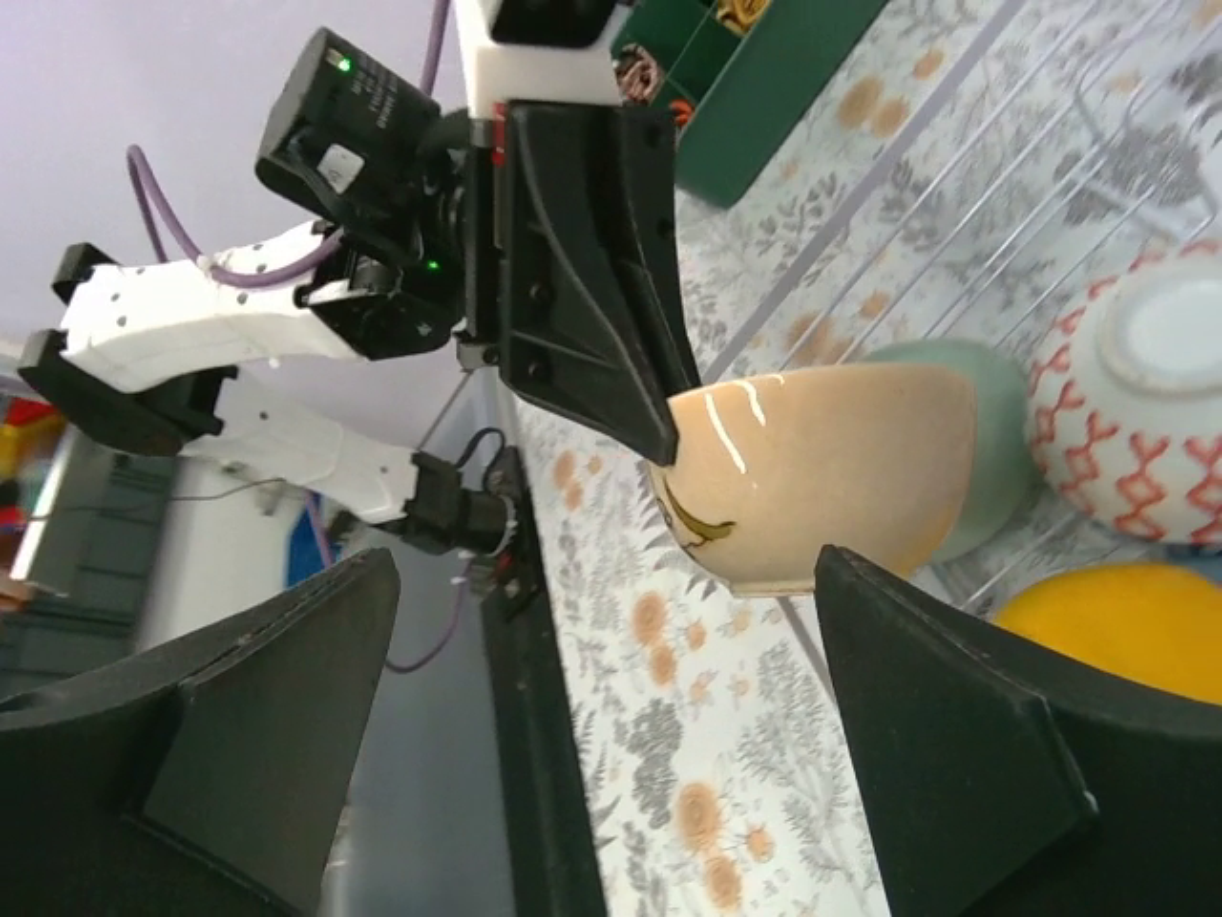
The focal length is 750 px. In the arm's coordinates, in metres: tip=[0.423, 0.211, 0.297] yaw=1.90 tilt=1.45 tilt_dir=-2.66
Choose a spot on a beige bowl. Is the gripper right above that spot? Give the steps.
Beige bowl: at (846, 457)
Spot straight below the gripper: (1155, 722)
Offset right in the image ~ 0.008 m, after correcting for the viewing angle (in raw pixels, the point is left of the landing spot)
Offset up in the image ~ 0.048 m
Image right, in the arm's axes = (cos(yaw), sin(yaw)) = (cos(1.90), sin(1.90)) = (-0.323, 0.946)
Image up, in the arm's axes = (-sin(yaw), cos(yaw)) = (-0.946, -0.323)
Move = offset right * image right + offset up * image up = 0.008 * (-0.323, 0.946) + 0.048 * (-0.946, -0.323) = (-0.048, -0.008) m
New position = tip + move = (0.423, 0.211) + (-0.048, -0.008) = (0.375, 0.203) m
Distance to move = sqrt((-0.048)**2 + (-0.008)**2) = 0.049 m
Lined up (within 0.02 m)? 0.049 >= 0.02, so no
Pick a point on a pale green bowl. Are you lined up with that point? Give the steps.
Pale green bowl: at (1003, 469)
Spot straight below the gripper: (1155, 722)
Offset right in the image ~ -0.013 m
Offset up in the image ~ 0.107 m
Image right, in the arm's axes = (cos(yaw), sin(yaw)) = (cos(1.90), sin(1.90)) = (-0.323, 0.946)
Image up, in the arm's axes = (-sin(yaw), cos(yaw)) = (-0.946, -0.323)
Move = offset right * image right + offset up * image up = -0.013 * (-0.323, 0.946) + 0.107 * (-0.946, -0.323) = (-0.097, -0.047) m
New position = tip + move = (0.423, 0.211) + (-0.097, -0.047) = (0.326, 0.164) m
Distance to move = sqrt((-0.097)**2 + (-0.047)**2) = 0.108 m
Lined up (within 0.02 m)? 0.108 >= 0.02, so no
